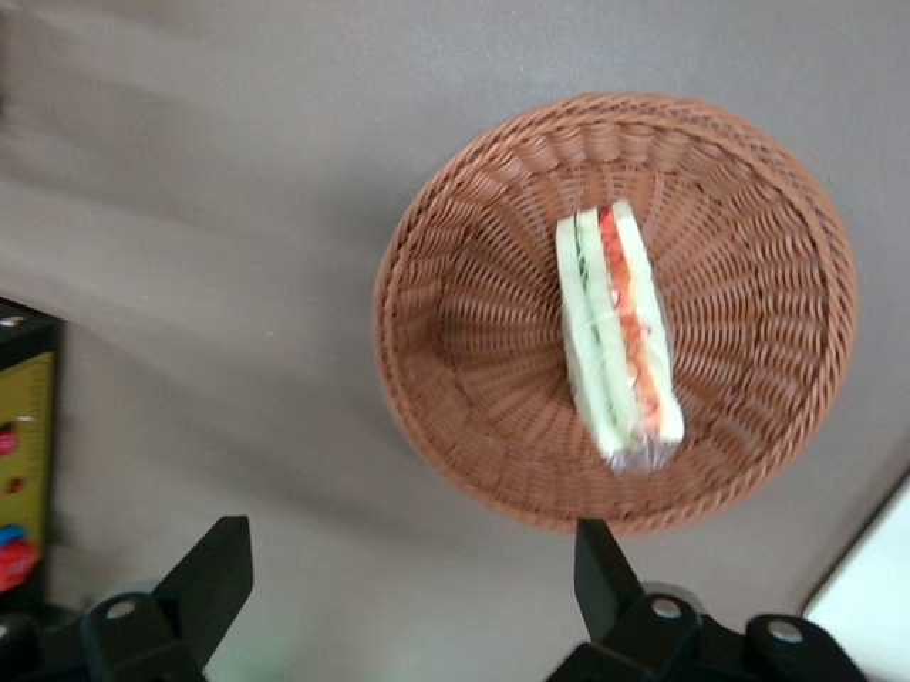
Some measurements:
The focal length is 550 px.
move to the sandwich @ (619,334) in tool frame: Right by 10.1 cm / up by 3.6 cm / forward by 14.7 cm
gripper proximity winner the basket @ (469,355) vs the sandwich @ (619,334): The sandwich
